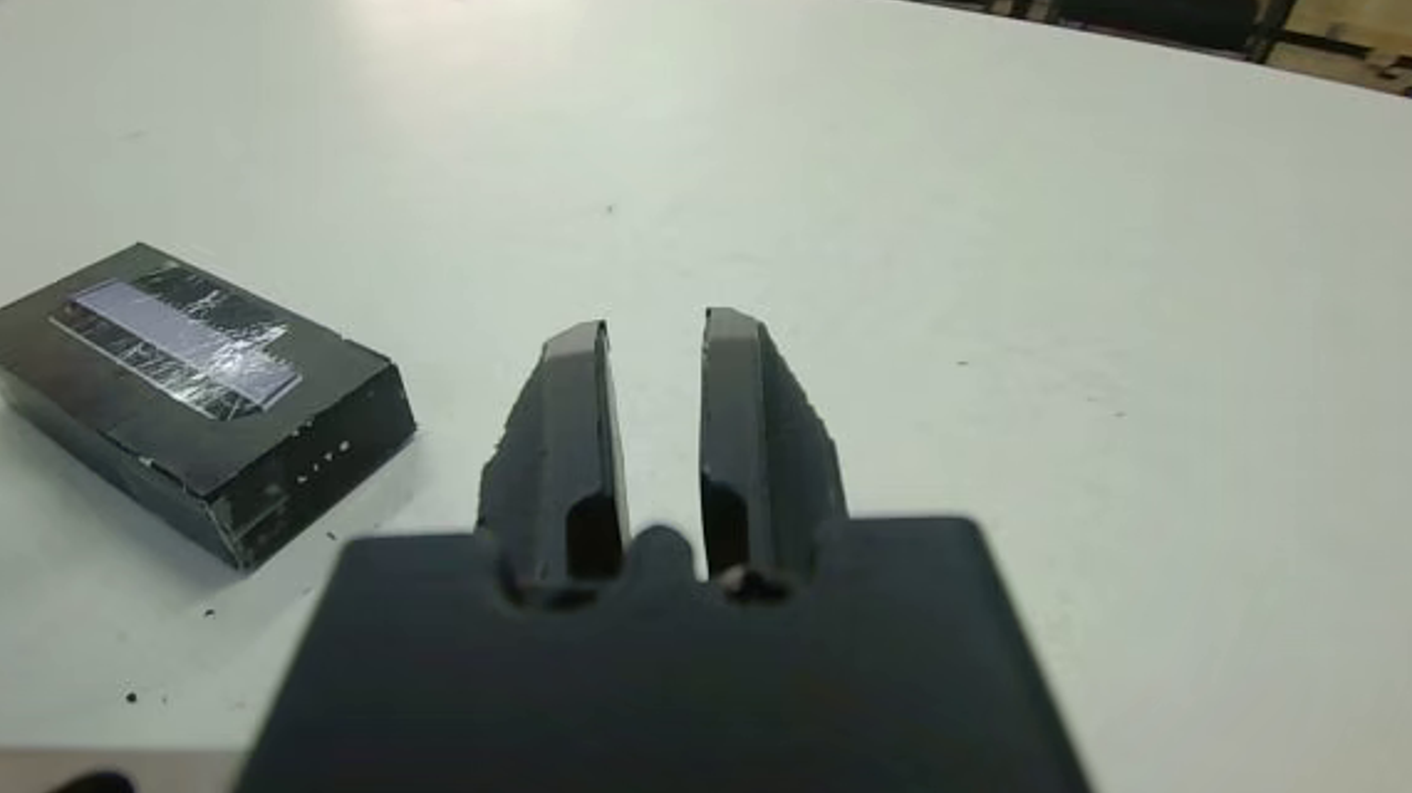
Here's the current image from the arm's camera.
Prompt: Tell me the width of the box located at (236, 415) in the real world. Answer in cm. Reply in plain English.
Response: Side to side, the width of the box located at (236, 415) is about 6.0 cm.

